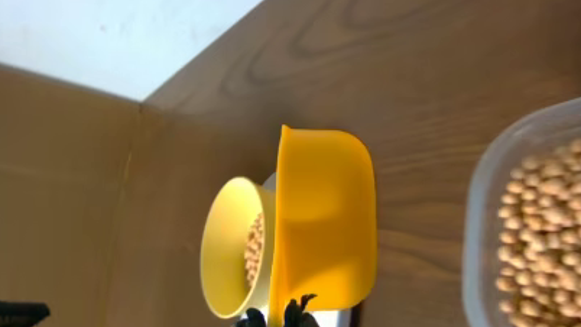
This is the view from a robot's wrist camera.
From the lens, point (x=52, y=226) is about 1.020 m away.
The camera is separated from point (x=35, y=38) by 0.874 m.
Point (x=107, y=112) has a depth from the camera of 1.116 m.
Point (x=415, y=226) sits 0.342 m from the camera.
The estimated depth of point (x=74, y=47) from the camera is 0.888 m.
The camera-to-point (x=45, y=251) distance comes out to 1.005 m.
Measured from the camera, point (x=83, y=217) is 1.055 m away.
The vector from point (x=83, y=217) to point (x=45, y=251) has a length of 0.108 m.
